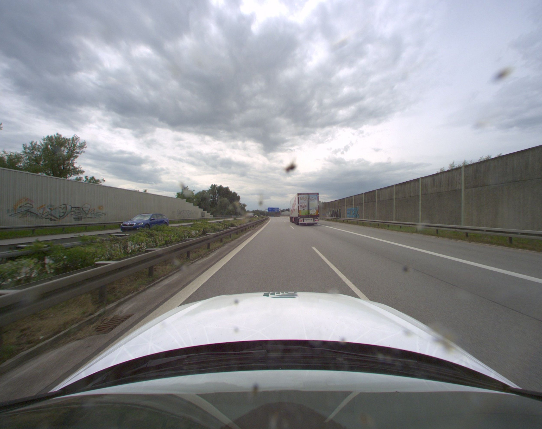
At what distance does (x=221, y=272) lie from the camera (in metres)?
5.67

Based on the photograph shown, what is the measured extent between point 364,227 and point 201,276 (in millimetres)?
18855

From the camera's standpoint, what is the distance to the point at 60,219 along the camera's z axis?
1835 centimetres

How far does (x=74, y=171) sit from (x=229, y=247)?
49089 millimetres

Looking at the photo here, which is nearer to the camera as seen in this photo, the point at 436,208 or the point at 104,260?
the point at 104,260

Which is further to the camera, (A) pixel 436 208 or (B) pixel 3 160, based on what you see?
(B) pixel 3 160

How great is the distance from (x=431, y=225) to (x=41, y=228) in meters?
26.0

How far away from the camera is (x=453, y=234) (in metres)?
11.5

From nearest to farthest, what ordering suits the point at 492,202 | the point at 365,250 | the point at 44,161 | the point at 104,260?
the point at 104,260 → the point at 365,250 → the point at 492,202 → the point at 44,161

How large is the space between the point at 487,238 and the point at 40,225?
29014 millimetres

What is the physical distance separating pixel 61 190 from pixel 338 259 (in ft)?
76.6

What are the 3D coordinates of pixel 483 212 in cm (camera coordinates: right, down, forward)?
(1171, -12, 1111)

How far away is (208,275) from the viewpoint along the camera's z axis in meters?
5.40

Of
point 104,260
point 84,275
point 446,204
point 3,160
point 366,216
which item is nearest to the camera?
point 84,275

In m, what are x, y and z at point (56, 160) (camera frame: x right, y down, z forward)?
(-37.00, -9.30, 37.42)

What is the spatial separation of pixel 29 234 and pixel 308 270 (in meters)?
19.8

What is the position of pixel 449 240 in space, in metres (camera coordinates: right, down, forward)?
(8.85, 1.27, 10.10)

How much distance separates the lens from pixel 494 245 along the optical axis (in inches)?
336

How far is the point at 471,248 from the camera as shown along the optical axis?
26.0 ft

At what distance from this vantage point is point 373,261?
249 inches

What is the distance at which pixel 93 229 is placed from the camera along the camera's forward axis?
19.7 m

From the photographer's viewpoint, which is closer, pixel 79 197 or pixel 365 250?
pixel 365 250

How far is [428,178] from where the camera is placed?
15.6 metres
